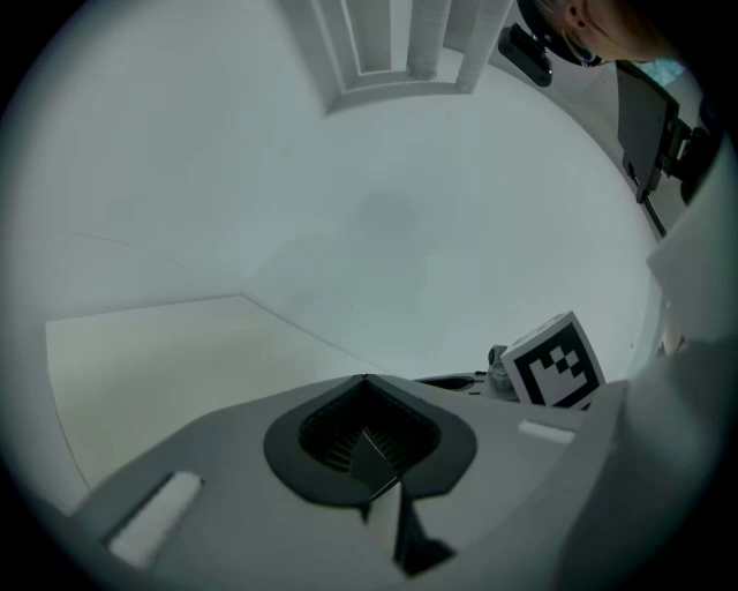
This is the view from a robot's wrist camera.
Is pixel (341, 441) at less than 50mm from the camera?
Answer:
No
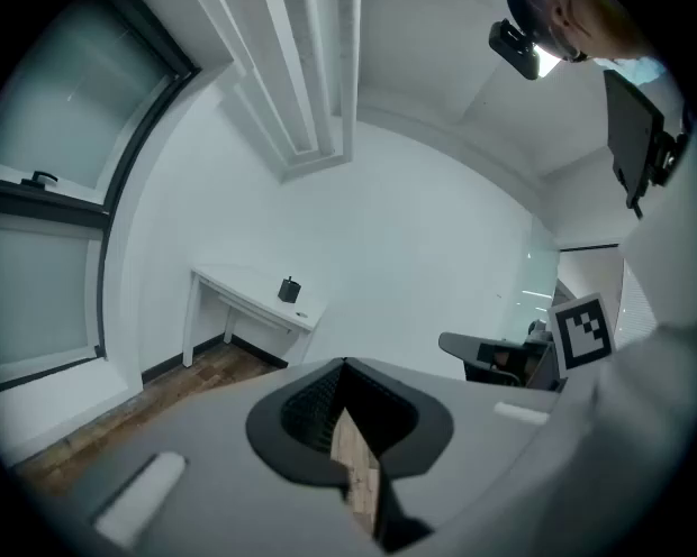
Is pixel (488, 262) at less than 3500mm from the camera?
Answer:
Yes
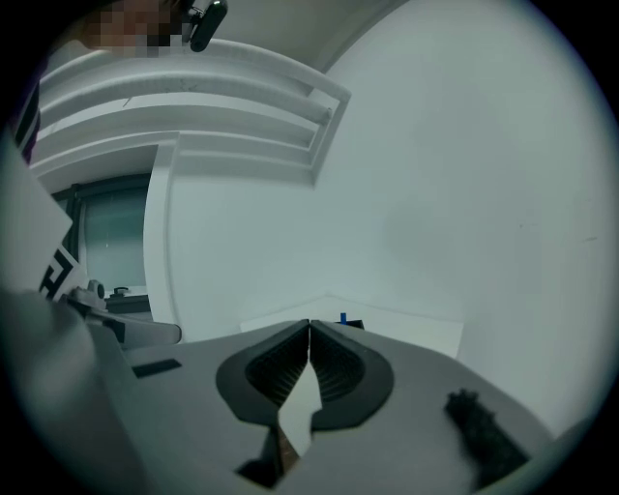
Is pixel (437, 217) at less than 200mm from the camera?
Answer:
No
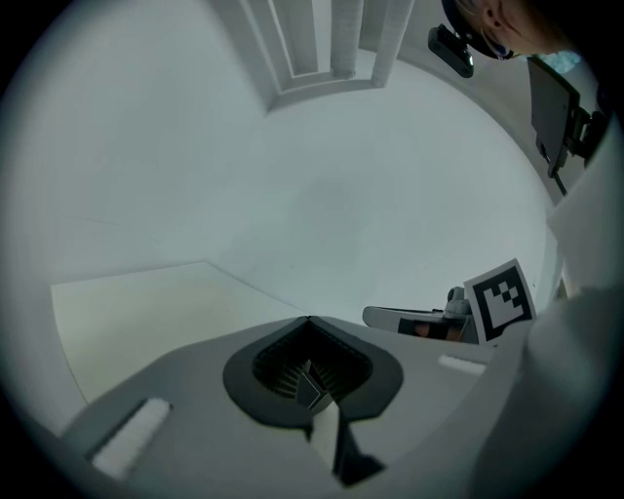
Is pixel (308, 205) at less than 200mm from the camera?
Answer:
No
